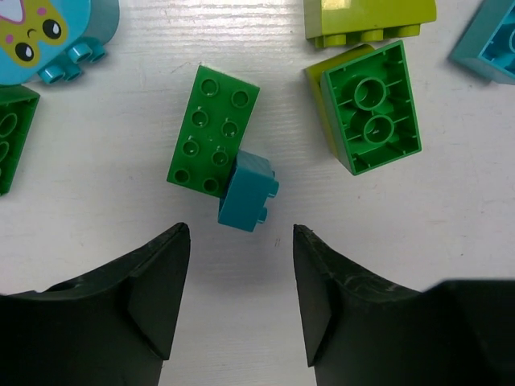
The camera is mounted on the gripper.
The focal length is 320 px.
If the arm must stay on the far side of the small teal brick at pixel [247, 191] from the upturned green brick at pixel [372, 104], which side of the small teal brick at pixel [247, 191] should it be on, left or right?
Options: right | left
left
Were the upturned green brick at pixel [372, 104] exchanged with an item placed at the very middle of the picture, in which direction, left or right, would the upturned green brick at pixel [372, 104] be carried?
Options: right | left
left
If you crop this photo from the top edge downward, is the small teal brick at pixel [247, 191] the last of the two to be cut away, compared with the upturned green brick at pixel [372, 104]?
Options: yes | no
yes
